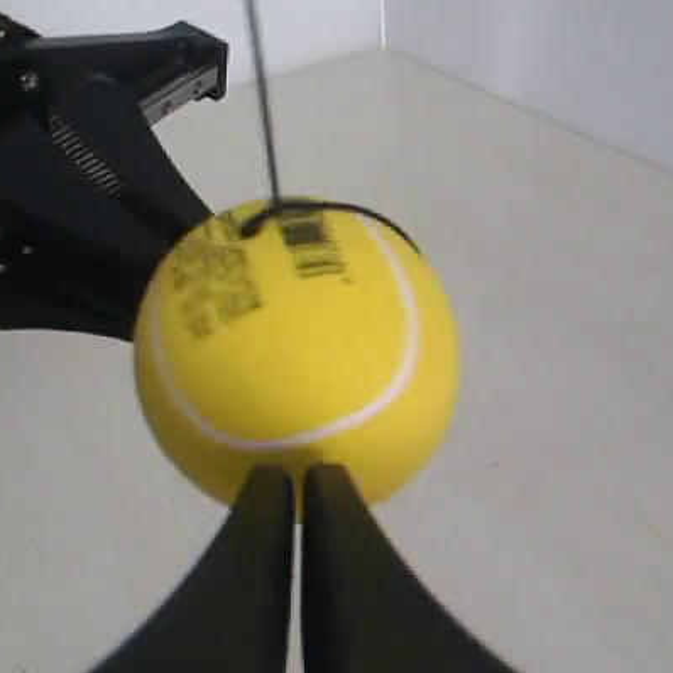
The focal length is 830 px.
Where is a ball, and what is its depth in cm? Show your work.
Location: (296, 354)
Opposite edges: (134, 355), (457, 355)
Apparent span = 457 - 134 = 323 px
Actual span ~ 5.1 cm
Depth = focal length * actual span / apparent span = 830 * 5.1 / 323 = 13.1 cm
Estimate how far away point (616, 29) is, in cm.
68.4
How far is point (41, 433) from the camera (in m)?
0.48
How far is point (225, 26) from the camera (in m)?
0.90
